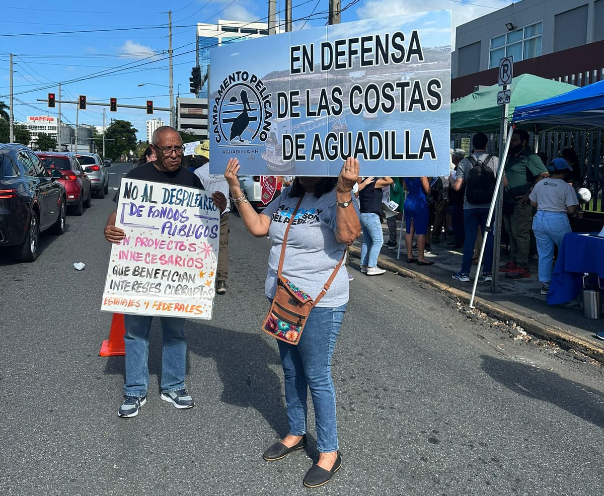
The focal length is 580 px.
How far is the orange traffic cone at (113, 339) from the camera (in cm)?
494.1
